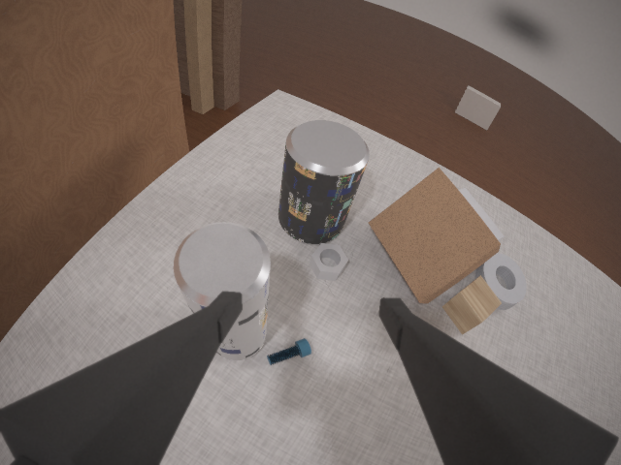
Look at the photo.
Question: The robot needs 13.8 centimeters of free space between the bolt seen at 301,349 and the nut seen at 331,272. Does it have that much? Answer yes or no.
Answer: No

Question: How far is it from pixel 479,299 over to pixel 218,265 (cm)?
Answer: About 25.1 centimeters

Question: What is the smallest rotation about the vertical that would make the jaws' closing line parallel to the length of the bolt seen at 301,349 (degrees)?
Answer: About 26°

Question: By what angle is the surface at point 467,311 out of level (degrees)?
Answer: About 89°

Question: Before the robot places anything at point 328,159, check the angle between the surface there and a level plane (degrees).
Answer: About 0°

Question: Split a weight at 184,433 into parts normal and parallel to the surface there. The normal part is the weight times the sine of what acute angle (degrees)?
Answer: About 90°

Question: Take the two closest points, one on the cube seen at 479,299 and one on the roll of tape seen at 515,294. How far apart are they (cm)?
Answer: About 1.9 centimeters

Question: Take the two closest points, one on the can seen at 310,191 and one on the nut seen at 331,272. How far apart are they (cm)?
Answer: About 0.7 centimeters

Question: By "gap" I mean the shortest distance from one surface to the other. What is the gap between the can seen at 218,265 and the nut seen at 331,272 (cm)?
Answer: About 6.9 centimeters

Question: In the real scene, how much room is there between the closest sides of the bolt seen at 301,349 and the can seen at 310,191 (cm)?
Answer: About 10.2 centimeters

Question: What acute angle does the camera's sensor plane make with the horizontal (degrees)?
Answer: About 36°

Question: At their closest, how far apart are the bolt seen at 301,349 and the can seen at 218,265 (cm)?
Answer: About 0.8 centimeters

